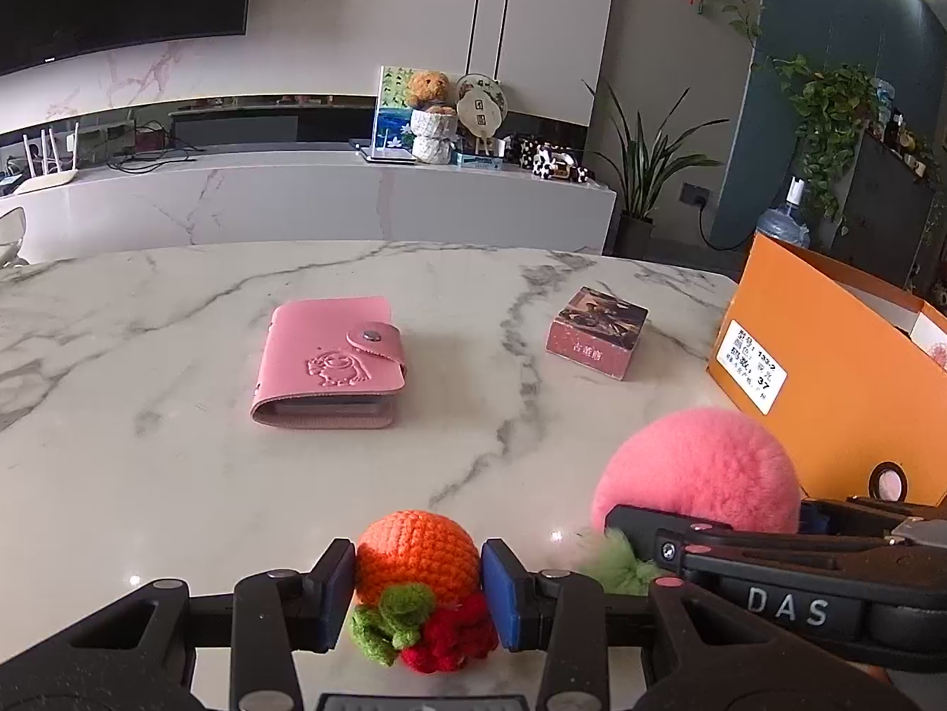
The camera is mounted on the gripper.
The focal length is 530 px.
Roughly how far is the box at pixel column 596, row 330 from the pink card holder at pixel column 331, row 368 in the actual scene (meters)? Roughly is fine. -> 0.17 meters
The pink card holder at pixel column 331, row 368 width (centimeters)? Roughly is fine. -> 7 centimeters
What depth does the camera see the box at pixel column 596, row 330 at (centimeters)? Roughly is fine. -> 32 centimeters
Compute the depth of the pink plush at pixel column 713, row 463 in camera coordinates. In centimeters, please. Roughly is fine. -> 15 centimeters
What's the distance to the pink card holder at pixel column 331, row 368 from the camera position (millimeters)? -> 259 millimeters
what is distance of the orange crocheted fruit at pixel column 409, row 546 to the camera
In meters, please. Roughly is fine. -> 0.14 meters
